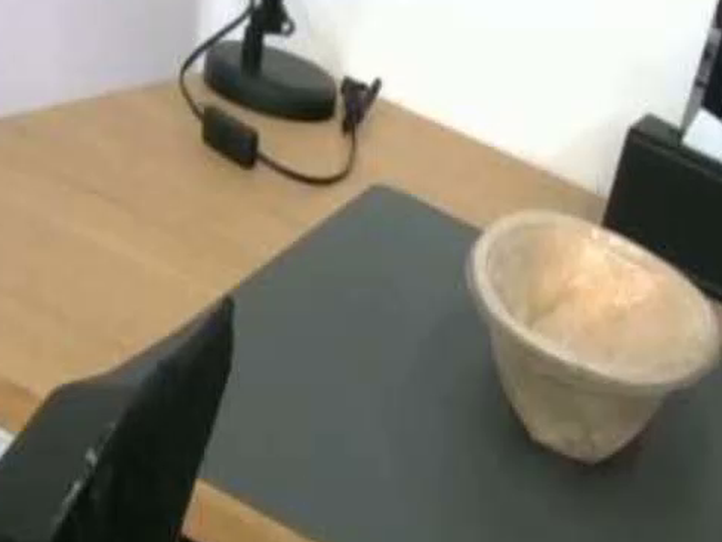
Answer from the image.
- Point (459, 508) is how far from the camera? [inches] Roughly is fine.
- 14 inches
- Which is closer to where the photo was taken from, point (141, 17) or point (228, 64)?
- point (228, 64)
- Please tell me whether point (308, 313) or point (435, 150) is farther from the camera.
- point (435, 150)
- depth from camera for point (459, 42)
[inches] Roughly is fine.
- 37 inches
- distance camera point (249, 70)
[inches] Roughly is fine.
- 32 inches
